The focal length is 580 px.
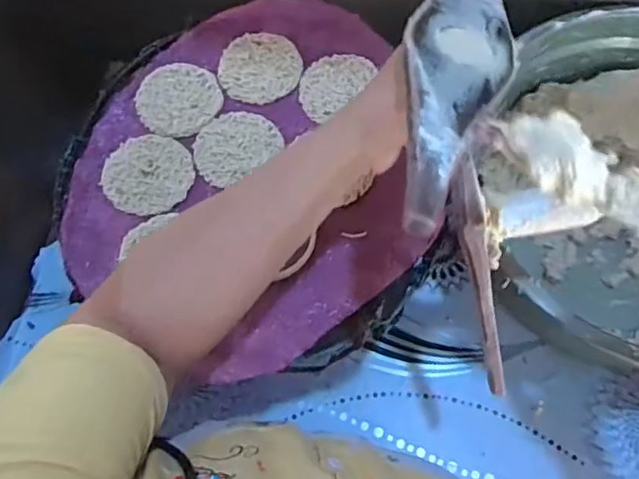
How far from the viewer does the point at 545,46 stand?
0.66m

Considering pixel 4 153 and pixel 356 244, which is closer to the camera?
pixel 356 244

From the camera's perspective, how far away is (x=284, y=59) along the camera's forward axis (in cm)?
58.2

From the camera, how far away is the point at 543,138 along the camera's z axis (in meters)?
0.29

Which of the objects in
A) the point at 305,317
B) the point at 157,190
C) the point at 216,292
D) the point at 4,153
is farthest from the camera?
the point at 4,153

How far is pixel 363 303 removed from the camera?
19.02 inches

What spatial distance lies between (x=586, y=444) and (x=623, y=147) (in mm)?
333

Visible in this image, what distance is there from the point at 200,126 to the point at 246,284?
232mm

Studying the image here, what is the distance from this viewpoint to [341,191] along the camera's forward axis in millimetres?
385

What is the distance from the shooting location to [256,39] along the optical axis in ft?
1.94

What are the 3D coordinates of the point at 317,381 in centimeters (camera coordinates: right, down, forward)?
(-0.2, 16.0, 65.9)

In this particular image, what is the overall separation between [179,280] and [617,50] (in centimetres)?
60.0

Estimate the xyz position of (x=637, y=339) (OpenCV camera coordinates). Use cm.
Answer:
(36.5, 11.5, 65.4)

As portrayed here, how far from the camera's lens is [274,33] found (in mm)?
593

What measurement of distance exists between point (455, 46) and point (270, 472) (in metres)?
0.27

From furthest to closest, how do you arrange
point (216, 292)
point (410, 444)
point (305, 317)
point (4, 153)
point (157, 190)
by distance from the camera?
1. point (4, 153)
2. point (410, 444)
3. point (157, 190)
4. point (305, 317)
5. point (216, 292)

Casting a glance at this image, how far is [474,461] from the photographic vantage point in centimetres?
62.1

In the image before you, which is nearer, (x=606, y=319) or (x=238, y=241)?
(x=238, y=241)

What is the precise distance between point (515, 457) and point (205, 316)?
417mm

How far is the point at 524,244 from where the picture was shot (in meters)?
0.71

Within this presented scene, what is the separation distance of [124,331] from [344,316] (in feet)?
0.62

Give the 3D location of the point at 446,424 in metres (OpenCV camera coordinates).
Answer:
(0.141, 0.204, 0.638)

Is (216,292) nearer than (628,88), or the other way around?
(216,292)
